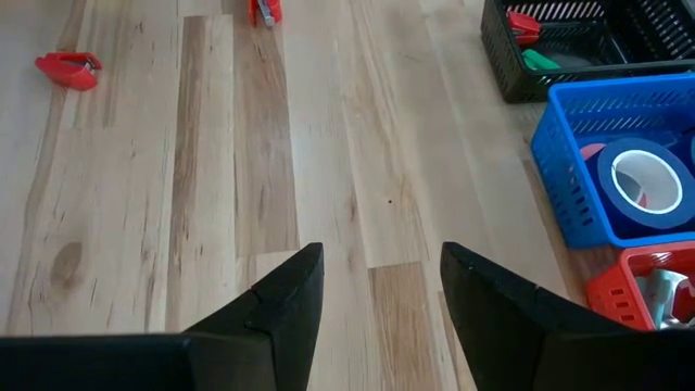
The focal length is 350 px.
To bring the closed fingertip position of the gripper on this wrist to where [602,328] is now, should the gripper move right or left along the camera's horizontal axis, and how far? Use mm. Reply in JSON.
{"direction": "right", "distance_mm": 30}

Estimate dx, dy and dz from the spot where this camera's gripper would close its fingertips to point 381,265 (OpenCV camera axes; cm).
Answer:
(0.8, 2.8, 13.0)

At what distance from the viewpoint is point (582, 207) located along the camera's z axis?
0.22m

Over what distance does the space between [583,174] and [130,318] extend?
0.961 feet

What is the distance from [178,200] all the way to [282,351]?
219mm

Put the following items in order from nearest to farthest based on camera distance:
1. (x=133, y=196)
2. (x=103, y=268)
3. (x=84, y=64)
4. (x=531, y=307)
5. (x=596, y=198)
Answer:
(x=531, y=307) → (x=596, y=198) → (x=103, y=268) → (x=133, y=196) → (x=84, y=64)

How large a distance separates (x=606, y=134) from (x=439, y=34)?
0.17 metres

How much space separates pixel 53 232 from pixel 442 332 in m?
0.27

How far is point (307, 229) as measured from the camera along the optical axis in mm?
247

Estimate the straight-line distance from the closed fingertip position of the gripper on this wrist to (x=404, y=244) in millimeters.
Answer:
139

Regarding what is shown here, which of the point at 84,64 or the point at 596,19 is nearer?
the point at 84,64

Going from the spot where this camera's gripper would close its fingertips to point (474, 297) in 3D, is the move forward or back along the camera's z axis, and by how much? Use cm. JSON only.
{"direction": "back", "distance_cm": 2.6}

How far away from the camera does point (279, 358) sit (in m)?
0.06

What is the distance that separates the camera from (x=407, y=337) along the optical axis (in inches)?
8.75

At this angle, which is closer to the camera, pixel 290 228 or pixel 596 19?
pixel 290 228

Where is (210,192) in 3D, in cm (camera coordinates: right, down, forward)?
(-10.4, -0.3, 25.4)

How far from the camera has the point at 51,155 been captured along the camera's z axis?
25.8 centimetres

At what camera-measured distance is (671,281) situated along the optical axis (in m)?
0.22

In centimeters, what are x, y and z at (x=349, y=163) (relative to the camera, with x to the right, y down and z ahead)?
(-0.4, -2.6, 26.8)

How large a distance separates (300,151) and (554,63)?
0.740ft

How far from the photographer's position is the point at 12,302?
0.22 meters

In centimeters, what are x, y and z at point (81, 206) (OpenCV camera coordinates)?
(-19.2, 0.7, 24.5)

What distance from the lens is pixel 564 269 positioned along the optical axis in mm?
244

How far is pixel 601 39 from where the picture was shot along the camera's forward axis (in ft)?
1.07

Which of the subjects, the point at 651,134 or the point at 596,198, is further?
the point at 651,134

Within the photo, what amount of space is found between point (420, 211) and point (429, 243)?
25 millimetres

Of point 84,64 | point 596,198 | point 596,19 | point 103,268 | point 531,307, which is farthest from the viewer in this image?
point 596,19
